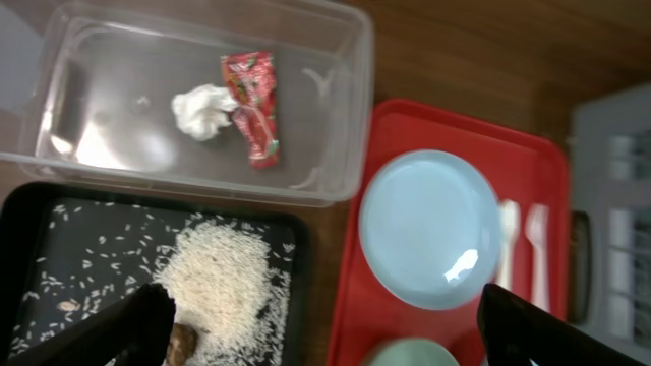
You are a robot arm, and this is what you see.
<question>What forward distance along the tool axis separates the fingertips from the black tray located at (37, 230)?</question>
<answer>18.7 centimetres</answer>
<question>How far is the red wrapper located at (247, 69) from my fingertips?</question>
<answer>32.5 centimetres</answer>
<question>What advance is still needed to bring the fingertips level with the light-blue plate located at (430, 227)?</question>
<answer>26.6 centimetres</answer>
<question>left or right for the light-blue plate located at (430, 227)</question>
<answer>right</answer>
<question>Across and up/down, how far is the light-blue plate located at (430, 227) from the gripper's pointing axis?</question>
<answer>12.7 centimetres right, 15.1 centimetres down</answer>
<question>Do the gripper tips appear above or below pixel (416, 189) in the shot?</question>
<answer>below</answer>
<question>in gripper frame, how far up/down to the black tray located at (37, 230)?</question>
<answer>10.3 centimetres down</answer>
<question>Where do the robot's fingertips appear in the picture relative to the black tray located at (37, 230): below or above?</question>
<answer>below</answer>
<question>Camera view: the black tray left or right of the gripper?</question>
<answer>left</answer>
